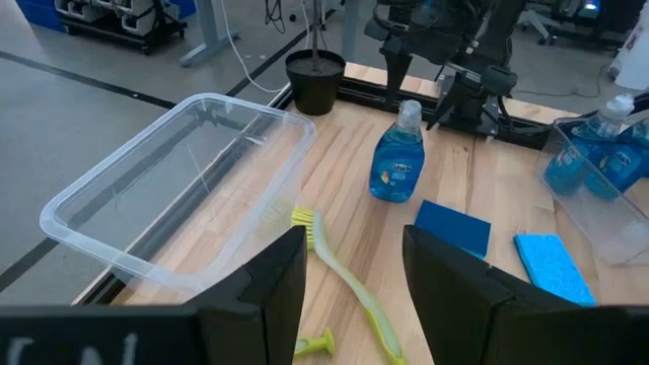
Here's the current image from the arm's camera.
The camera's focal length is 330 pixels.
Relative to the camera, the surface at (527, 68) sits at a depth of 2.91 m.
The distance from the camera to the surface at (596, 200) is 0.47 m.
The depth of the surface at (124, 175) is 0.35 m.
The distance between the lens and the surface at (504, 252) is 0.47 m.
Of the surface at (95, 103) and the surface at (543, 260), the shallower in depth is the surface at (543, 260).
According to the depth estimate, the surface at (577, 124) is 0.53 m from the camera.
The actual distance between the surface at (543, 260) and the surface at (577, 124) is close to 0.25 m.
